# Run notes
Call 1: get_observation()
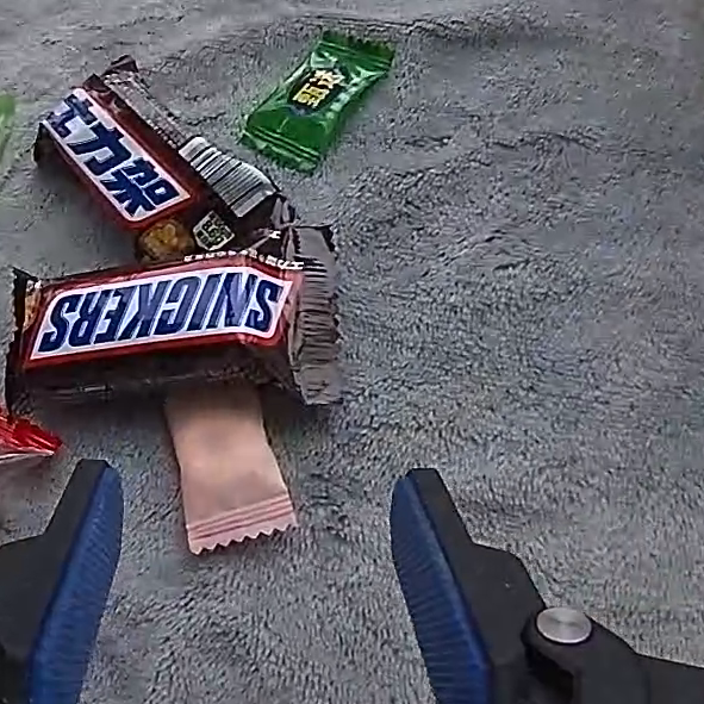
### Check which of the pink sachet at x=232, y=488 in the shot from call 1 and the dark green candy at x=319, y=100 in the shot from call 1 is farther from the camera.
I think the dark green candy.

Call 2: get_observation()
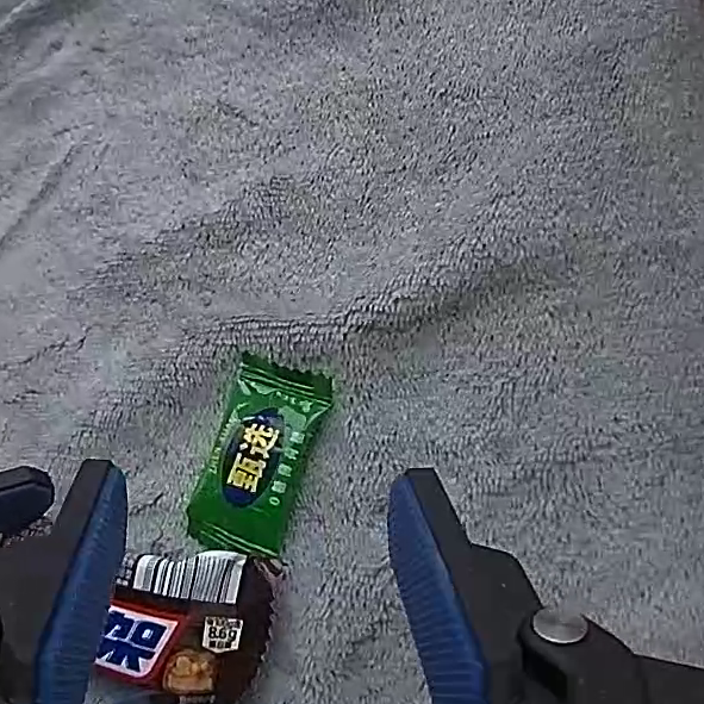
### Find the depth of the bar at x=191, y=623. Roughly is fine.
0.15 m or so.

